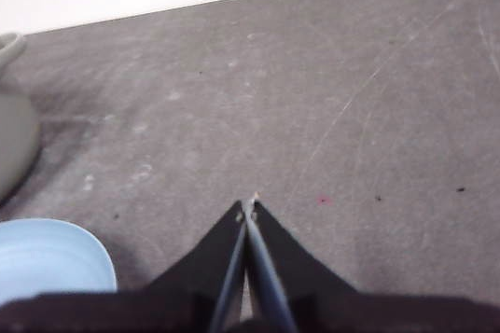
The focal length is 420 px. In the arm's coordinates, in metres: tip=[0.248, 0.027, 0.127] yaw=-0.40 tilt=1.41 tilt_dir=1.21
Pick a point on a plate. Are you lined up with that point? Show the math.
Plate: pixel (17, 282)
Where the gripper would land if lowered vertically: below the picture
Gap right in the picture ≈ -0.175 m
Gap up in the picture ≈ 0.089 m
Picture right, in the arm's axes = (cos(yaw), sin(yaw)) = (cos(-0.40), sin(-0.40)) = (0.921, -0.389)
Picture up, in the arm's axes = (-sin(yaw), cos(yaw)) = (0.389, 0.921)
Move = gap right × picture right + gap up × picture up = -0.175 × (0.921, -0.389) + 0.089 × (0.389, 0.921) = (-0.127, 0.150) m
Target = tip + move = (0.248, 0.027) + (-0.127, 0.150) = (0.121, 0.177) m
Length of the move = √((-0.127)² + 0.150²) = 0.197 m
Lined up (within 0.02 m)? 0.197 ≥ 0.02, so no
